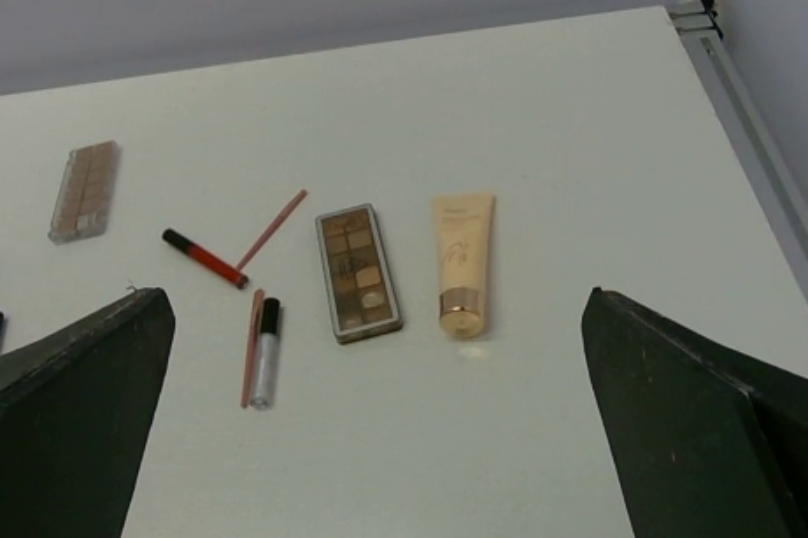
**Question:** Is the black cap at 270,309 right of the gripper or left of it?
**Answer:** left

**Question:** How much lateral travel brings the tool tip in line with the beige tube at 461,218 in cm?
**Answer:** right 7.1

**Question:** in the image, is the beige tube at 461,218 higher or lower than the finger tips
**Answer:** higher

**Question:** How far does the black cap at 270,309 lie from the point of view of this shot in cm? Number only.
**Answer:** 54.3

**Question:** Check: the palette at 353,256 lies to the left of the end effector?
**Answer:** yes

